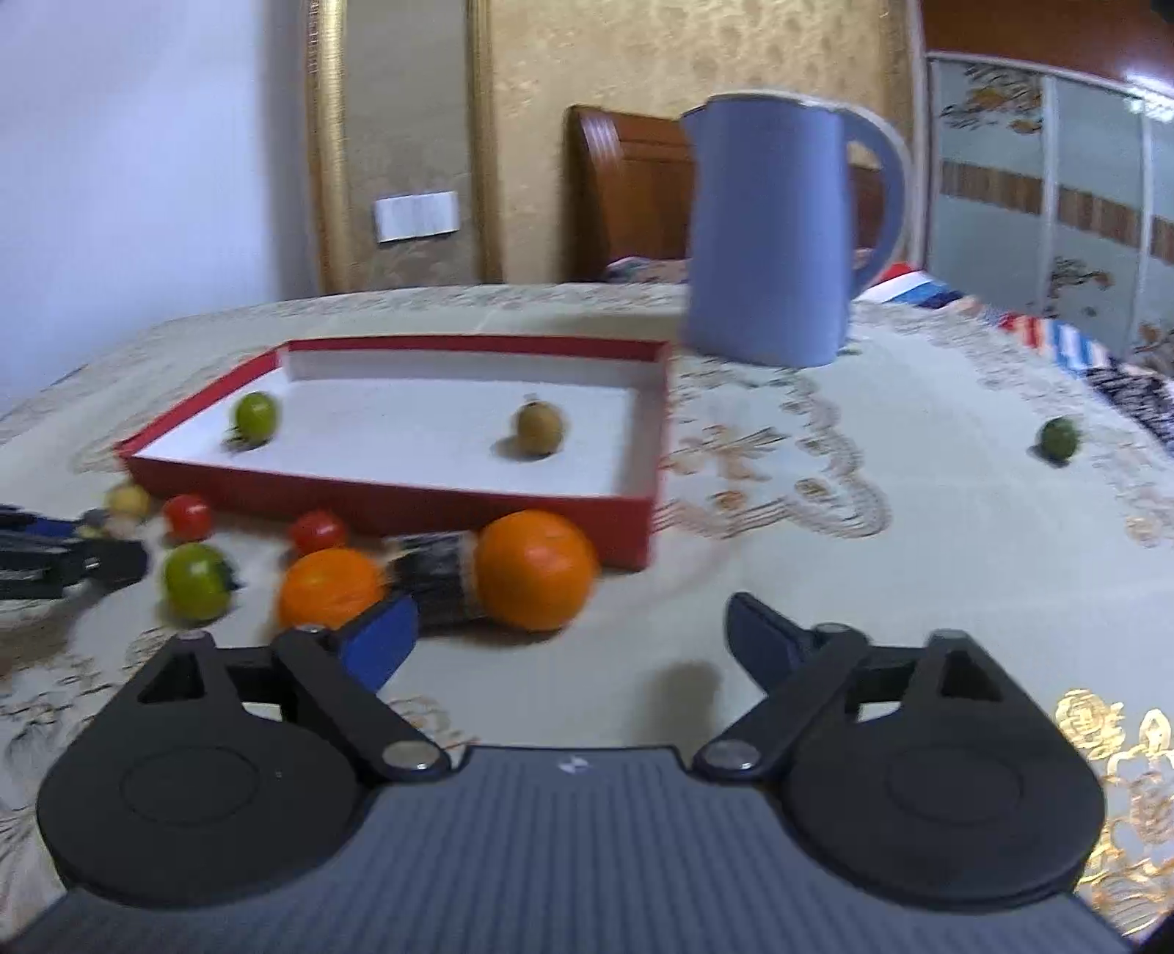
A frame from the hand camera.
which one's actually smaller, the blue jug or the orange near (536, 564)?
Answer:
orange
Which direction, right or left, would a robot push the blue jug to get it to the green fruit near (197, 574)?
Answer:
left
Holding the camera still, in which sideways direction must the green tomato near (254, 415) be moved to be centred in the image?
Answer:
right
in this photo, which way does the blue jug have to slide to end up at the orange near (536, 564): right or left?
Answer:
left
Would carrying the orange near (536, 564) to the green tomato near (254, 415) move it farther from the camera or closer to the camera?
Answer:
farther
